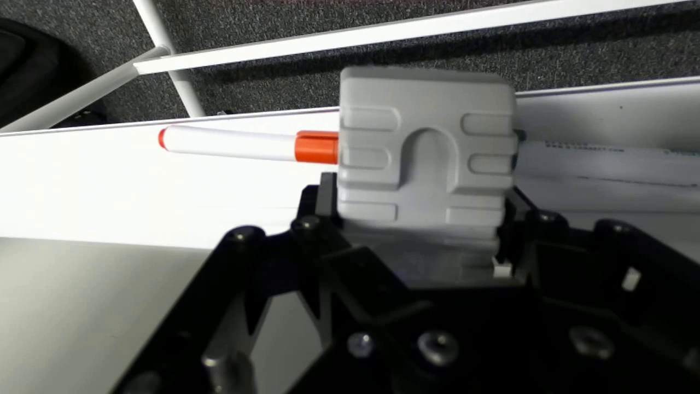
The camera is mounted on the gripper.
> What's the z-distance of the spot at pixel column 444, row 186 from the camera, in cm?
Its depth is about 13.6 centimeters.
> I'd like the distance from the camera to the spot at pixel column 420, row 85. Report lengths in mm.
Approximately 127 millimeters.
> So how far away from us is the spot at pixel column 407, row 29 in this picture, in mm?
I'd say 631 millimeters.
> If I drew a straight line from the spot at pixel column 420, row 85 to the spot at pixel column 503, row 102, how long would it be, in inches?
Close to 1.1 inches.
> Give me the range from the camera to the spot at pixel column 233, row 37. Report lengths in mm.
I'd say 849 millimeters.
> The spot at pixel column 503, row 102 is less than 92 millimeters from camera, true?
no
